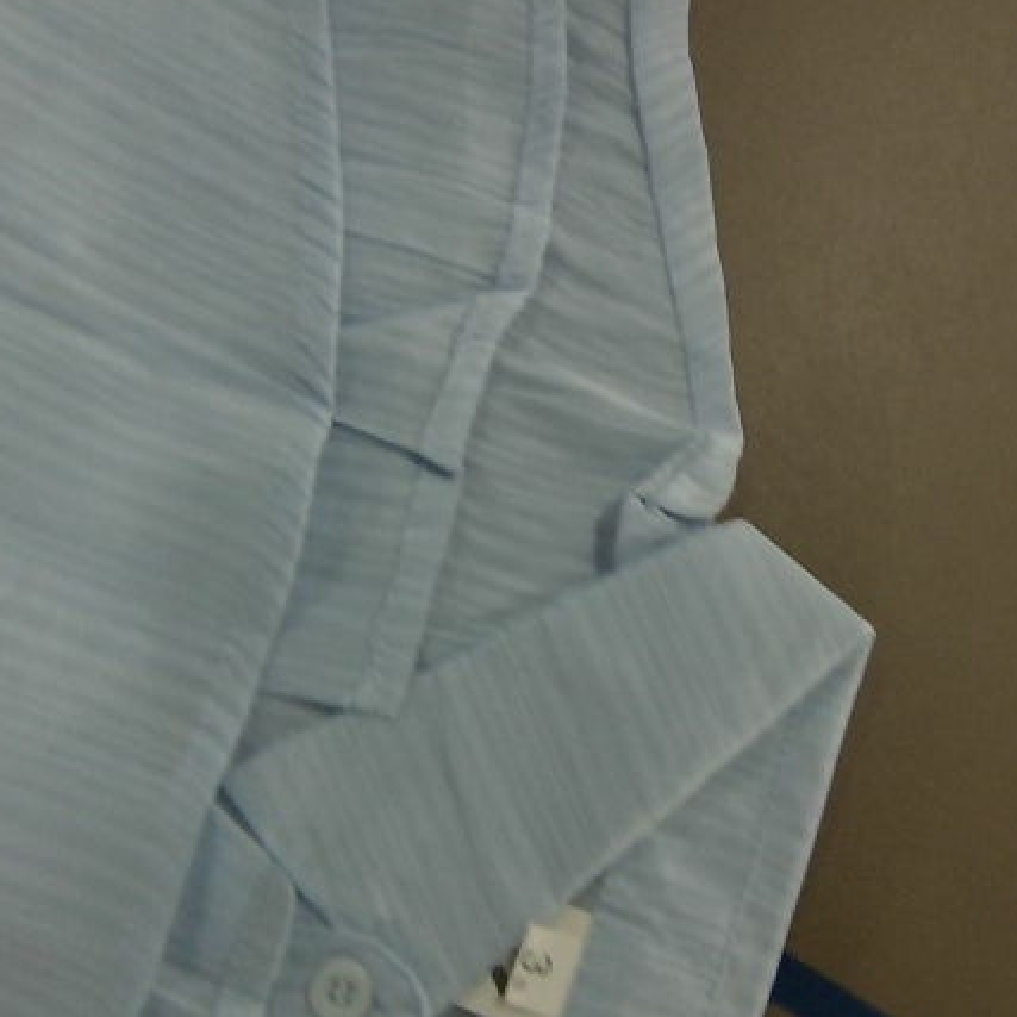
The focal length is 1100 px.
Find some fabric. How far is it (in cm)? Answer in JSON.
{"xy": [275, 603], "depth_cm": 22.0}
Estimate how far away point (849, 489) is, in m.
0.250
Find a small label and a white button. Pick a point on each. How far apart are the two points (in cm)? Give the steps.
Small label: pixel (539, 972), depth ≈ 21.8 cm
White button: pixel (344, 984), depth ≈ 21.1 cm
Gap across the image ≈ 3.7 cm
Depth gap = 21.8 − 21.1 = 0.7 cm
Total distance = √(gap across the image² + depth gap²) = √(3.7² + 0.7²) = 3.8 cm
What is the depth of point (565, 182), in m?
0.248
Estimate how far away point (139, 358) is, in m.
0.225
